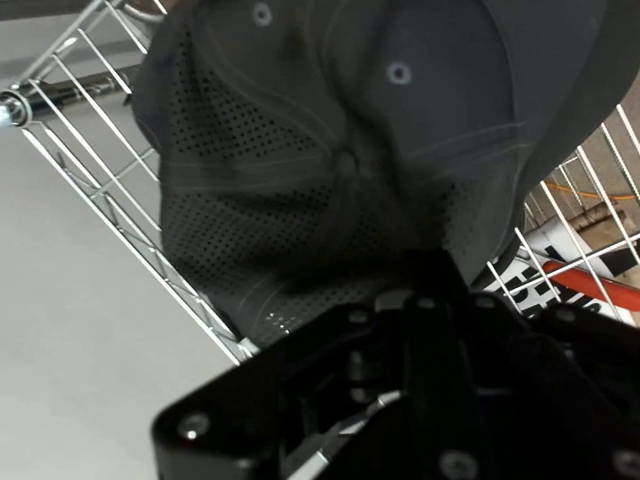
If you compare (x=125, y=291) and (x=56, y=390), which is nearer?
(x=56, y=390)

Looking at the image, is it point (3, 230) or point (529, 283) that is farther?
point (3, 230)

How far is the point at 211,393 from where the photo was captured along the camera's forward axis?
0.095 m

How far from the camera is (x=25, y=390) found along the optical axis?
58.9 centimetres

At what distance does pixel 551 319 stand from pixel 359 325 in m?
0.049

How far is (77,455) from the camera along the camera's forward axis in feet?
1.929

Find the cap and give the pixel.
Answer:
(286, 127)

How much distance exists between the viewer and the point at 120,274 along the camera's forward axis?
78.1 centimetres

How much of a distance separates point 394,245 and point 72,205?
0.730 meters

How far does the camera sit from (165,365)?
737 mm

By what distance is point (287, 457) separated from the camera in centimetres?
9.6

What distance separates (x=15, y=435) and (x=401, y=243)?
556mm

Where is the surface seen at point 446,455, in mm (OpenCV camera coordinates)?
(18, 31, 70)

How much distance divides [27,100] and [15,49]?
683 millimetres

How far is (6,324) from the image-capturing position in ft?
2.023

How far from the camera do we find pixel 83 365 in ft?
2.143

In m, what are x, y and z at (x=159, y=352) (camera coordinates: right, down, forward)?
(-0.239, 0.168, 0.744)

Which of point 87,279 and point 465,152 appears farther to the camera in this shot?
point 87,279
